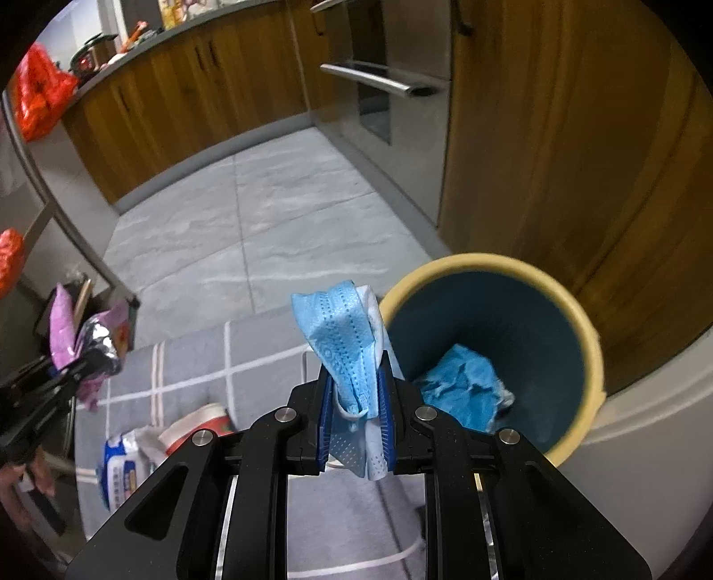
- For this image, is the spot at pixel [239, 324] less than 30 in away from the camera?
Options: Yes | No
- Yes
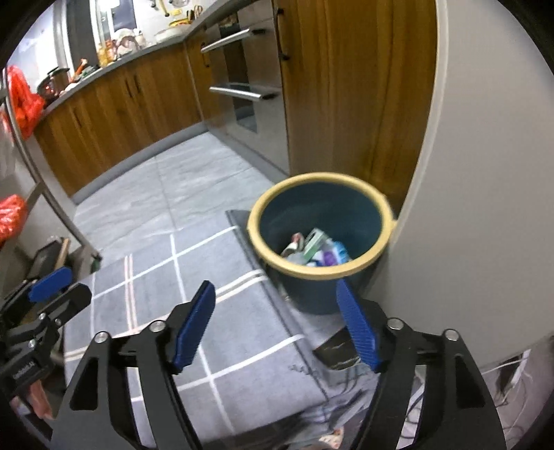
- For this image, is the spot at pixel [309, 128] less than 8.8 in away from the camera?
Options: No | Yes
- No
